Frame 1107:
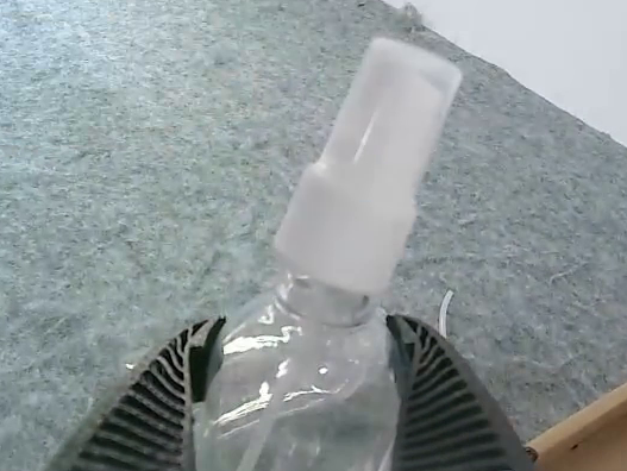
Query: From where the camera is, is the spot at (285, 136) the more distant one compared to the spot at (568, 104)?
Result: No
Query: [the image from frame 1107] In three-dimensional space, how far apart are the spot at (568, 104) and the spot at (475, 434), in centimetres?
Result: Just about 43.2 cm.
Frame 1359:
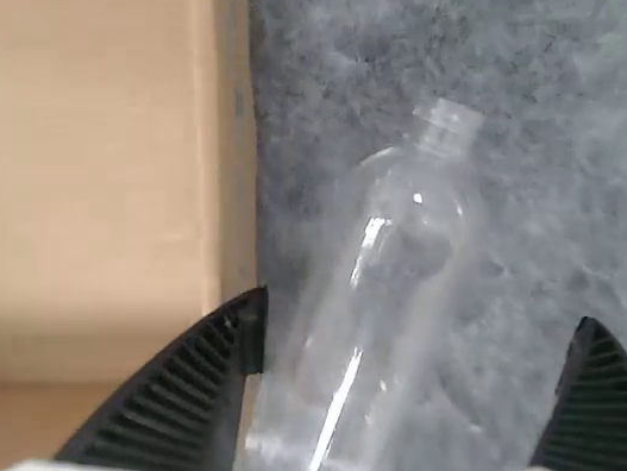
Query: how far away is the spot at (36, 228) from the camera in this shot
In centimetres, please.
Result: Estimated at 20.0 cm.
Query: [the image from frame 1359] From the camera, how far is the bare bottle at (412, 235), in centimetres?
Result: The camera is 17.8 cm from the bare bottle at (412, 235).
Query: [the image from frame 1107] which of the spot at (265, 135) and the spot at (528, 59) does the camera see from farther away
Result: The spot at (528, 59) is further away.
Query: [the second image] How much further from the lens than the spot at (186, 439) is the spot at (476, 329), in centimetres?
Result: The gap is 9.1 cm.
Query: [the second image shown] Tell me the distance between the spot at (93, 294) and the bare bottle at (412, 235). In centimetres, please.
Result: Roughly 12.1 cm in a straight line.
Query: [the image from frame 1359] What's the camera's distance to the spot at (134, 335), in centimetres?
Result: 20.7 cm or so.
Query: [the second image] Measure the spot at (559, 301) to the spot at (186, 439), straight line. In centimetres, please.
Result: Approximately 13.3 cm.
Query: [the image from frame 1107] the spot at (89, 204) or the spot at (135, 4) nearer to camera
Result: Looks like the spot at (89, 204).
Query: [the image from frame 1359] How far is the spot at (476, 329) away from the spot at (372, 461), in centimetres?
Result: 6.1 cm
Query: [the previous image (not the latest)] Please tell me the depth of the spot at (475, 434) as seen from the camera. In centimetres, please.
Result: Looks like 8.7 cm.
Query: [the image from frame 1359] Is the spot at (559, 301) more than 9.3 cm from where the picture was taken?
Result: Yes
